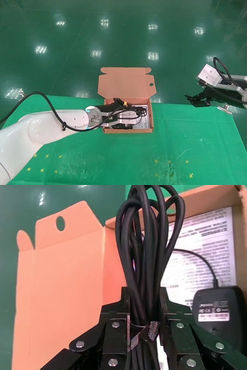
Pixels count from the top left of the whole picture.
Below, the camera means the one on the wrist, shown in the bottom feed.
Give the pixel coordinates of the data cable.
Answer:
(145, 239)

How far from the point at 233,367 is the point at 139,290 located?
72 mm

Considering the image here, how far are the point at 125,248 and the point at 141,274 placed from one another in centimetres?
1.9

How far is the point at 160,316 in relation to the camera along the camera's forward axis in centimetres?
14.5

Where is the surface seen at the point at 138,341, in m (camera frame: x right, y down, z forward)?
(0.010, 0.041, 0.146)

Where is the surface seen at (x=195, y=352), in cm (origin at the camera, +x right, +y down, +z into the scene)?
(3.0, 3.2, 9.7)

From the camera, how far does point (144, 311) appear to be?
14.9 centimetres

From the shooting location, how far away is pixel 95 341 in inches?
4.24

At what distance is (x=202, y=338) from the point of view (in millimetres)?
111

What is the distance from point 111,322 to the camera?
0.120 m

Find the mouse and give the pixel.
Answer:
[220,315]

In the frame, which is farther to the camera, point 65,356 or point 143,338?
point 143,338

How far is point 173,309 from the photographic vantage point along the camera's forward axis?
0.453 feet

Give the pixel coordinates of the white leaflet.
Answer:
(207, 239)

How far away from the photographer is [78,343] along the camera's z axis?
10.7 centimetres

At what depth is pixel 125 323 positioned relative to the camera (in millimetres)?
120

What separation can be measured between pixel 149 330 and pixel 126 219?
0.231 ft

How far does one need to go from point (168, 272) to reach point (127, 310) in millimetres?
229
